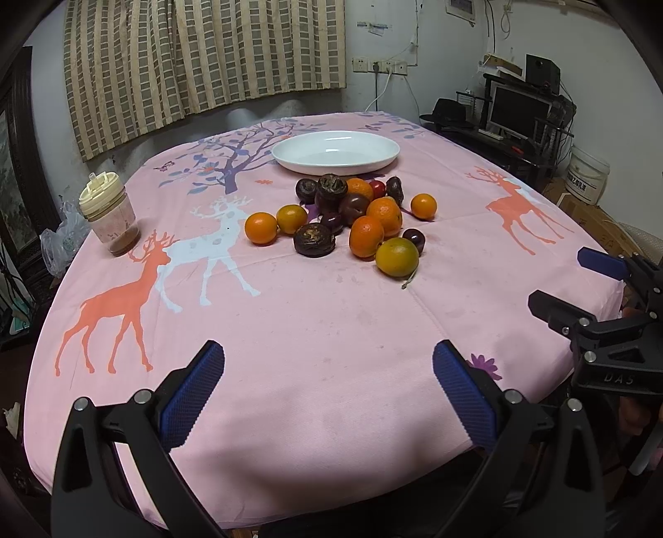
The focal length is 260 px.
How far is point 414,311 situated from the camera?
0.692ft

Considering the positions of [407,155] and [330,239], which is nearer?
[330,239]

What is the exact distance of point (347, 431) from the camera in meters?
0.142

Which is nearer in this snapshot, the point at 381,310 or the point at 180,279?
the point at 381,310

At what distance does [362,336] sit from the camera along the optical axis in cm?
19.9

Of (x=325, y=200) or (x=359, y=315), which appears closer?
(x=359, y=315)

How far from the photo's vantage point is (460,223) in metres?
0.307

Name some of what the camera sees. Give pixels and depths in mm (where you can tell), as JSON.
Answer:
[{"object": "lidded plastic cup", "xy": [110, 219]}, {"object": "empty white plate", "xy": [336, 151], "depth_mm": 518}, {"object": "yellow-green orange", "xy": [397, 257], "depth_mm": 228}]

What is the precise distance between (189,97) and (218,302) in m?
1.094

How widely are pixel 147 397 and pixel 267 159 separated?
544mm

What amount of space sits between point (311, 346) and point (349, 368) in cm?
3.6

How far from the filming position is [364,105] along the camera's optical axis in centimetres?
119.7

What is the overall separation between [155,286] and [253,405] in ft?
0.639

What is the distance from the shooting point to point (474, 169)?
432mm

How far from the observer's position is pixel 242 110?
1.035m

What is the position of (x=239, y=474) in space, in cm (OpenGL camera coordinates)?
(-5.8, -13.3, -12.0)

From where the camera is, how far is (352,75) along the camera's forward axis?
3.485ft

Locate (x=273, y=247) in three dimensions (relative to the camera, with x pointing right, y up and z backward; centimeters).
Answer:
(-6.4, 2.9, -29.3)
